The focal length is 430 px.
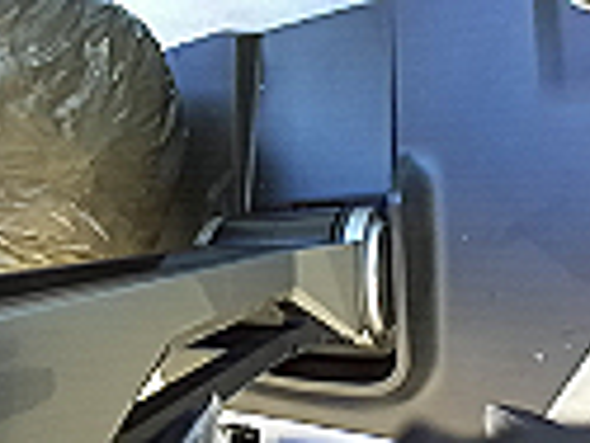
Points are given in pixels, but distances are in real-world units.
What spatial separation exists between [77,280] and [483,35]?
0.38m

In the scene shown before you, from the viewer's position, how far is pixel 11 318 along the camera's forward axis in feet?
0.42

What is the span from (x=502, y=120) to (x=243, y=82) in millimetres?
283

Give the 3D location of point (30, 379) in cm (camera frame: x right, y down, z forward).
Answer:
(-8.2, 4.9, 13.2)

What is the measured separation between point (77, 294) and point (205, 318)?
6.0 centimetres

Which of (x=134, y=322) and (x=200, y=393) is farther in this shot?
(x=200, y=393)

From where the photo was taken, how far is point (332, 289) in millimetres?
305

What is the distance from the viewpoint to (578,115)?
35.5 cm

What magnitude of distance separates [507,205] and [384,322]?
0.15 meters

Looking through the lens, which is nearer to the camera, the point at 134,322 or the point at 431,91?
the point at 134,322

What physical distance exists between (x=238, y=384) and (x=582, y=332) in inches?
11.42

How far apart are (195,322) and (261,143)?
1.097 feet

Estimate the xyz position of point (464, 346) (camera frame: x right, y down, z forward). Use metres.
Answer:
(0.148, 0.109, 0.371)

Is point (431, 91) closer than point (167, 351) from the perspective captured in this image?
No

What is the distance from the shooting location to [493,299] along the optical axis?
1.204ft

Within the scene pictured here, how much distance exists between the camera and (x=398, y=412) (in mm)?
386

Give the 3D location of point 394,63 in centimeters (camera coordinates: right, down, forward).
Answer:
(9.7, -15.5, 41.8)

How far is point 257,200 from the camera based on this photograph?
0.48 meters

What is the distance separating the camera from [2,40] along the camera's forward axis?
30.1cm

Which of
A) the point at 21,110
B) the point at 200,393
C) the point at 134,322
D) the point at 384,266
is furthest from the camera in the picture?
the point at 384,266

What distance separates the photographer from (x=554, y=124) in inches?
14.23

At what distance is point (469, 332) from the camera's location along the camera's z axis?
0.37 metres

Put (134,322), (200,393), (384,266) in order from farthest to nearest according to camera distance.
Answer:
(384,266) → (200,393) → (134,322)
